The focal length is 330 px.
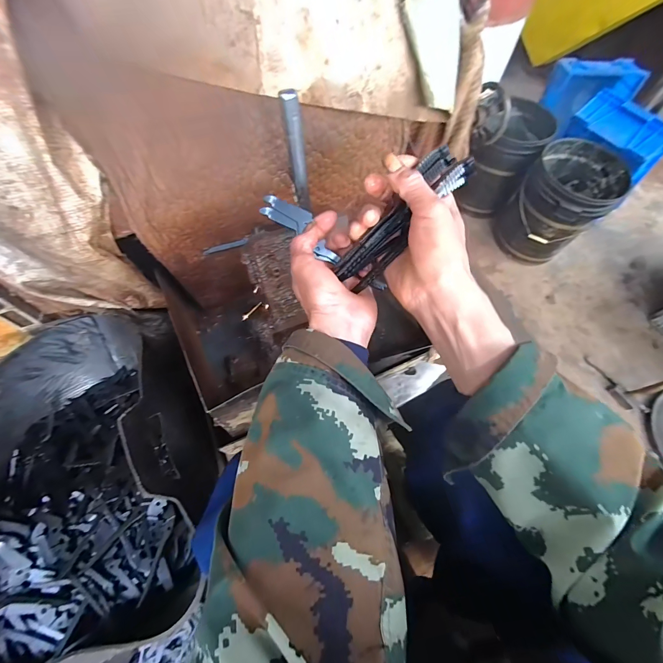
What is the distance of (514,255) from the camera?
171.3 centimetres

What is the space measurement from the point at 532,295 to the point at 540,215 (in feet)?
1.208

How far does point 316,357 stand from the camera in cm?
26.4

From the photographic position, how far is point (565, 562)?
232 millimetres

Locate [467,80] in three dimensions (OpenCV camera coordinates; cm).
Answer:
(20.6, -38.2, 49.8)

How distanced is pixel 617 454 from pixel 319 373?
0.723 ft

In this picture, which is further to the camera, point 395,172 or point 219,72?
point 219,72

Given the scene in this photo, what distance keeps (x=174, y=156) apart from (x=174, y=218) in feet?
0.241

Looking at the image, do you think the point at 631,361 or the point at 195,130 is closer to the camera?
the point at 195,130

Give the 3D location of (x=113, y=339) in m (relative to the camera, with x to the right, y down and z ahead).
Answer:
(-0.366, 0.013, 0.550)

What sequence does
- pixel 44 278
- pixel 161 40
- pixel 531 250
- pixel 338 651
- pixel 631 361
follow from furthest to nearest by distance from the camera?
pixel 531 250, pixel 631 361, pixel 44 278, pixel 161 40, pixel 338 651

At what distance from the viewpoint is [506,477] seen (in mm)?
248

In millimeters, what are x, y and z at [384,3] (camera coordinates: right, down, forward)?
(64, -396, 396)

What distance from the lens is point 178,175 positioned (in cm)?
38.6

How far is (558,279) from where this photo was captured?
5.476 ft

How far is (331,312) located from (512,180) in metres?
1.695

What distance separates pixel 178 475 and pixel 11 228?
32.1 cm

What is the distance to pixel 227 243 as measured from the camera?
52.0 centimetres

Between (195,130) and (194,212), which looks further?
(194,212)

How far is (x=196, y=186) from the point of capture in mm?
402

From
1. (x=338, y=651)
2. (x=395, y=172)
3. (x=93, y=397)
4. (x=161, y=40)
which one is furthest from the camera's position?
(x=93, y=397)

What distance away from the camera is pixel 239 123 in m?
0.387

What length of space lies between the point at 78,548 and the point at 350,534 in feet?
1.349
